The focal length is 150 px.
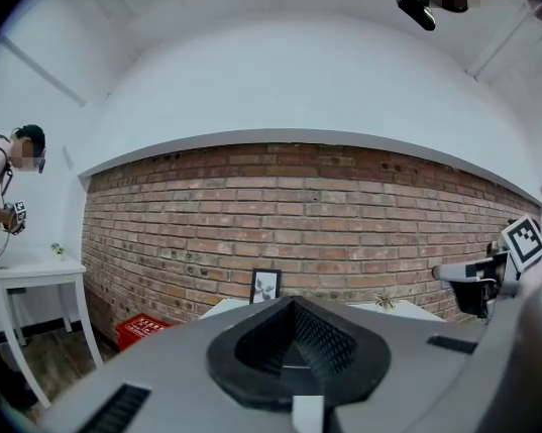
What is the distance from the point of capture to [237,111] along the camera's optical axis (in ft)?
1.88

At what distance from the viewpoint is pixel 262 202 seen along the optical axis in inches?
25.40

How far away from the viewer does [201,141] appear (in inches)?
25.01

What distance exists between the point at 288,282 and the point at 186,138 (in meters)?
0.76

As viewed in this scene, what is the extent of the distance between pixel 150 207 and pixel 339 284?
1019mm

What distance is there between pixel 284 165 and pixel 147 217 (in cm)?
78.5

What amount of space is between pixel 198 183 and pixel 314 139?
1.879 ft

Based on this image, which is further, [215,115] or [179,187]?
[179,187]

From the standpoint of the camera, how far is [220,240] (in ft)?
2.13

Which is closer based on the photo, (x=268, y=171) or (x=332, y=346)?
(x=332, y=346)

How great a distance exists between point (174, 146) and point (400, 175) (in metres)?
1.11

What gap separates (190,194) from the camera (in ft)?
2.33

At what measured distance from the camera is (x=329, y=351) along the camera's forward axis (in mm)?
61

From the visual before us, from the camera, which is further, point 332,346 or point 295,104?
point 295,104

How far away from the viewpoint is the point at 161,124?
25.40 inches

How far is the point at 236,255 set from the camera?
629 mm

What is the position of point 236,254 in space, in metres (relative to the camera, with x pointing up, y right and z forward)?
(-0.161, -0.146, 0.629)

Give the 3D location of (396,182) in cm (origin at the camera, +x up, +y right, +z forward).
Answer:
(16.3, 57.6, 56.0)

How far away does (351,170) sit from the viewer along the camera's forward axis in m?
0.60

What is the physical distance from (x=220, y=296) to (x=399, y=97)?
4.155 feet

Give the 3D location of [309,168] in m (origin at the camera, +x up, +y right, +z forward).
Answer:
(0.214, 0.166, 0.635)
